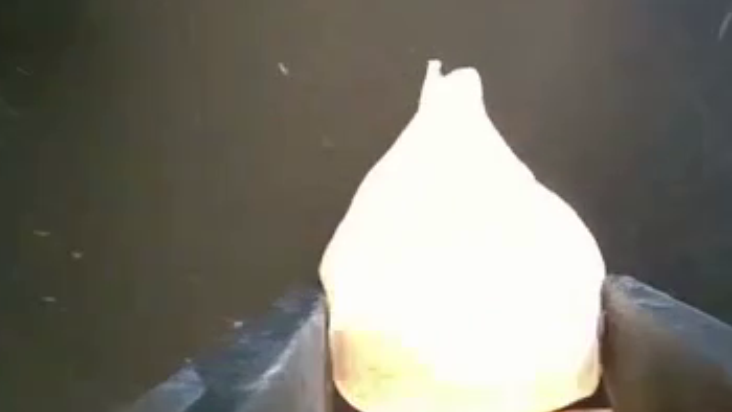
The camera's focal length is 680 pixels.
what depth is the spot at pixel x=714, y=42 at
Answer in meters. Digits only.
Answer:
0.135
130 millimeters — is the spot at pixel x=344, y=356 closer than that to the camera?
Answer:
yes
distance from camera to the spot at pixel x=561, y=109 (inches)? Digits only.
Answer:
5.5
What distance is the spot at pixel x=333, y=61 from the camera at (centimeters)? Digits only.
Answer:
15.2
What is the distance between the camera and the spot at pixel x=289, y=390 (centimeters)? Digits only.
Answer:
7.8
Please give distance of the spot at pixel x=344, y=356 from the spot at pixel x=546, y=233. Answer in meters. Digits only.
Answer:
0.036
